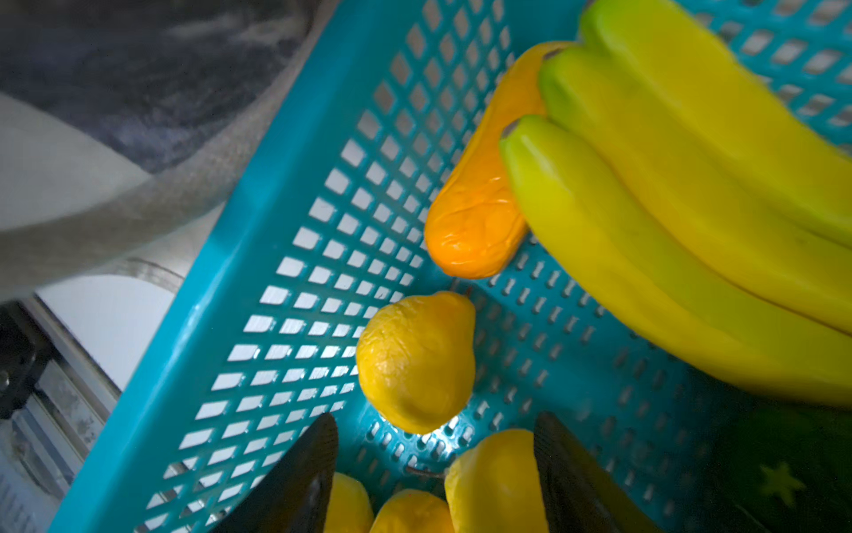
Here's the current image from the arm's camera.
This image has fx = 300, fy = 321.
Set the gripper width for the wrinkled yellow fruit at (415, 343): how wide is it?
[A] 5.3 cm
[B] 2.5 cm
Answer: A
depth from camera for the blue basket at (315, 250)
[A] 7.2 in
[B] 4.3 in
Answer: B
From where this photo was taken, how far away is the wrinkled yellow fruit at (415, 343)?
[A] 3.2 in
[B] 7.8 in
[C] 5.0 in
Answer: C
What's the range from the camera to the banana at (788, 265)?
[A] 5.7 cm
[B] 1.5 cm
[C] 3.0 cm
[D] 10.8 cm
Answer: D
